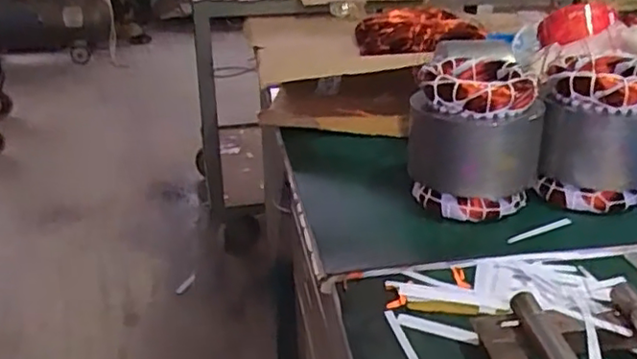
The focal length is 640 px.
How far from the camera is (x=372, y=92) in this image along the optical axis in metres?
1.107

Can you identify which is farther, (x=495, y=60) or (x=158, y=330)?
(x=158, y=330)

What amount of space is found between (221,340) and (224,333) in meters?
0.020

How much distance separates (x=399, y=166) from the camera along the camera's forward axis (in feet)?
3.000

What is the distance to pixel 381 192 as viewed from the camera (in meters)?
0.832

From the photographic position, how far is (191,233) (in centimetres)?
218.4

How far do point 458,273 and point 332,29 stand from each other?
119.1cm

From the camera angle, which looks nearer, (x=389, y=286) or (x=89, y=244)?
(x=389, y=286)

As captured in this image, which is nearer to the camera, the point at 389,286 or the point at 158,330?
the point at 389,286

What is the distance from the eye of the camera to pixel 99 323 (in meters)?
1.936

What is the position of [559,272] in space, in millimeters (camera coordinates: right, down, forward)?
(254, 97, 665)

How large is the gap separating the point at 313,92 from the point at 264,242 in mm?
943

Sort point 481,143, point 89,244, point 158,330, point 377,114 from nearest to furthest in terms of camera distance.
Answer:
point 481,143 < point 377,114 < point 158,330 < point 89,244

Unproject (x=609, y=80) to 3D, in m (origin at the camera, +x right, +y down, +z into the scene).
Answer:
(0.323, -0.110, 0.699)

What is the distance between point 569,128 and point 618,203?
10.8 cm

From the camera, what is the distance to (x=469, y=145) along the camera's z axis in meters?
0.723

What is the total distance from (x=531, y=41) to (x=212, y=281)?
3.815 ft

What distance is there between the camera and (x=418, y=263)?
2.210 ft

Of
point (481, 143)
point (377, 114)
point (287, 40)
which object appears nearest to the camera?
point (481, 143)

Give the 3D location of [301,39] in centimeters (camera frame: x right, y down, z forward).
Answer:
(-4.2, -35.2, 159.8)

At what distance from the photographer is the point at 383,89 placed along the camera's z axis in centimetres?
109.5

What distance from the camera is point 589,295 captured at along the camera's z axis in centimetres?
62.7

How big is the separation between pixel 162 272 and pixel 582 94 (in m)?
1.548
